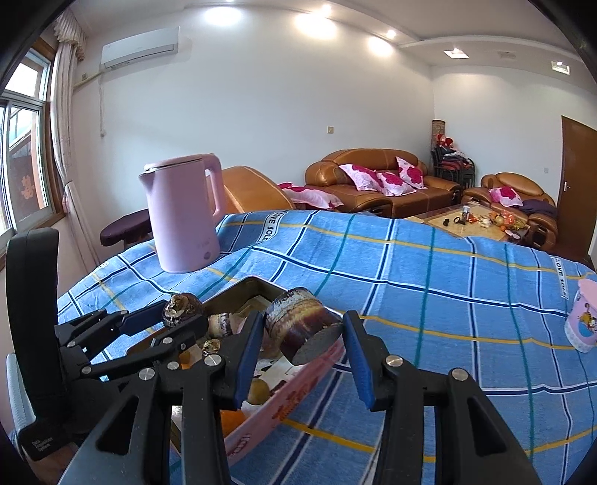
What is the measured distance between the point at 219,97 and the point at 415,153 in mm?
3105

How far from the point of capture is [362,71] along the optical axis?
2260 millimetres

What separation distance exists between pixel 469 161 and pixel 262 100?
10.921 feet

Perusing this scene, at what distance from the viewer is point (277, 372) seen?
21.5cm

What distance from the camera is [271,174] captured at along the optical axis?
7.643 ft

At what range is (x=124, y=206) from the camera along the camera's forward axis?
1.66m

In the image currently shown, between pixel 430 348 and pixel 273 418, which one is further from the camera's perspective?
pixel 430 348

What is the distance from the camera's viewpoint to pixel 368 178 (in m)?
2.12

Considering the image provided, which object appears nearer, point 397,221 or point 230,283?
point 230,283

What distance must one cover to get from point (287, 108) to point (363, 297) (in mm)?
2455

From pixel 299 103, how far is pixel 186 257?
2.44 m

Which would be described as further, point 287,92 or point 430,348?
point 287,92

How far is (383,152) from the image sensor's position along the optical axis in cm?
265.6

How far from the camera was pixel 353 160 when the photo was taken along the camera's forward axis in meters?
2.43

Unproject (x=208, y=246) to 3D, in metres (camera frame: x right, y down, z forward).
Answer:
(-0.179, -0.021, 0.420)

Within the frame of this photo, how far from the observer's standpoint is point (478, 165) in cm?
280.9

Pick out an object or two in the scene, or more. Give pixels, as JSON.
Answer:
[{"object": "pink cup", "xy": [582, 317]}]

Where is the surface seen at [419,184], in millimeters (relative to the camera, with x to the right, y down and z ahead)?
(1537, -947, 2578)
